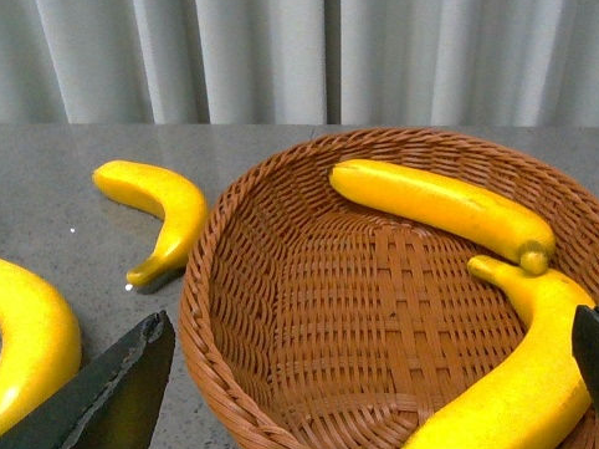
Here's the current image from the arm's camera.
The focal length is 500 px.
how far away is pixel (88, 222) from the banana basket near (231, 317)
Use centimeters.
Looks like 23.1cm.
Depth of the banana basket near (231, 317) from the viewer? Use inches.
The banana basket near (231, 317) sits about 11.0in away.
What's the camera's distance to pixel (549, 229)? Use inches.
About 12.8in from the camera.
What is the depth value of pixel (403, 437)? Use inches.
Roughly 9.6in.
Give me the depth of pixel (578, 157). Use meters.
Depth: 0.537m.
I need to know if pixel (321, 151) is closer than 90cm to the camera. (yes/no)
Yes
